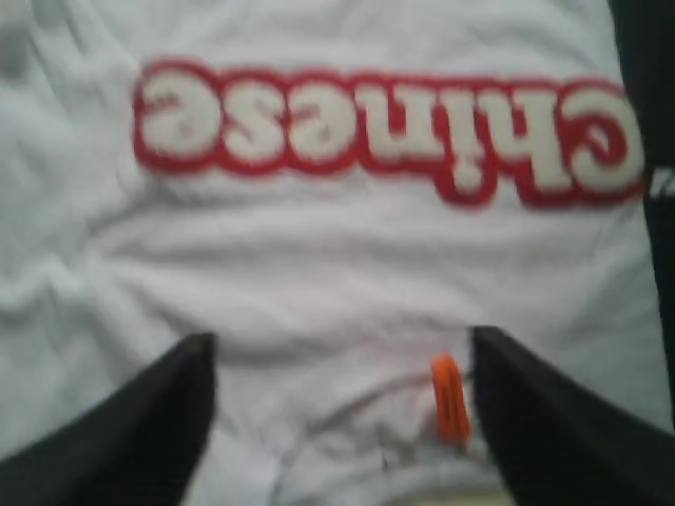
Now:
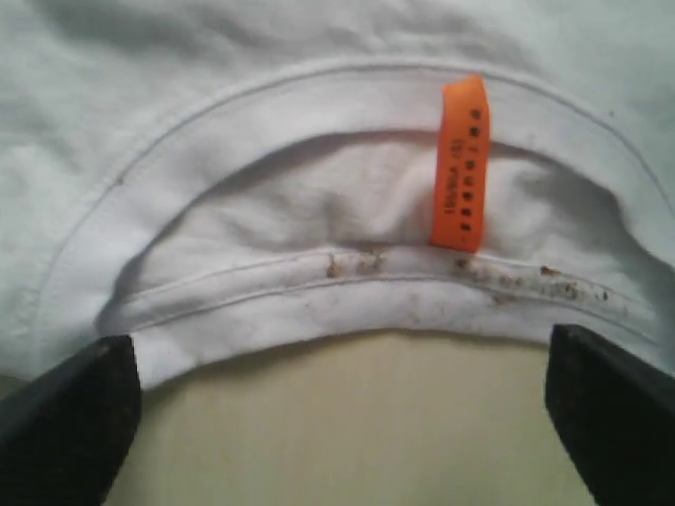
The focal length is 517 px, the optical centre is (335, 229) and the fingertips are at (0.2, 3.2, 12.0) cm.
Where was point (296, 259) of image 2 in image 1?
[364, 463]
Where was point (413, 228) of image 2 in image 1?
[428, 431]
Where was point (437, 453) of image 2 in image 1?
out of view
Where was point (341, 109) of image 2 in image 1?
[373, 374]
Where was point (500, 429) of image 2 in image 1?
out of view
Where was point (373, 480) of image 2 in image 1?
out of view
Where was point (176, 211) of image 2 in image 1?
[294, 448]
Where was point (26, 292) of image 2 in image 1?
out of view
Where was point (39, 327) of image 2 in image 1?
out of view
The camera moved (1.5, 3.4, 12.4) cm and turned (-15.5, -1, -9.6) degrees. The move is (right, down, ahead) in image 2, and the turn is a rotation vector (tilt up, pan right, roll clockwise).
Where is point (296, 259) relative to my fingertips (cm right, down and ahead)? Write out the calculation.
Match in image 1: (364, 463)
Lens distortion: small
With the camera's turn undone = (364, 463) rotated by (15.5, 1, 9.6) degrees = (345, 312)
Shift in y = 312 - 259 = 53 px
Pixels from centre = 312 - 229 = 83 px
Depth = (focal length * move down - pixels from centre * move ahead) / shift = (517 * 3.4 - 83 * 12.4) / 53 = (1757.8 - 1029.2) / 53 = 728.6 / 53 = 13.7 cm
Right of the camera = (x - centre x) * depth / focal length = (296 - 335) * 13.7 / 517 = -1.0 cm
Down from the camera = (y - centre y) * depth / focal length = (259 - 229) * 13.7 / 517 = 0.8 cm
Offset = (right, down, depth) - fingertips = (-1.0, 0.8, 13.7) - (0.2, 3.2, 12.0) = (-1.2, -2.4, 1.7) cm
Between the fingers? no
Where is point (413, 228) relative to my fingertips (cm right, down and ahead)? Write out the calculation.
Match in image 1: (428, 431)
Lens distortion: small
With the camera's turn undone = (428, 431) rotated by (15.5, 1, 9.6) degrees = (409, 295)
Shift in y = 295 - 228 = 67 px
Pixels from centre = 295 - 229 = 66 px
Depth = (focal length * move down - pixels from centre * move ahead) / shift = (517 * 3.4 - 66 * 12.4) / 67 = (1757.8 - 818.4) / 67 = 939.4 / 67 = 14.0 cm
Right of the camera = (x - centre x) * depth / focal length = (413 - 335) * 14.0 / 517 = 2.1 cm
Down from the camera = (y - centre y) * depth / focal length = (228 - 229) * 14.0 / 517 = 0.0 cm
Offset = (right, down, depth) - fingertips = (2.1, 0.0, 14.0) - (0.2, 3.2, 12.0) = (1.9, -3.2, 2.0) cm
Between the fingers? no
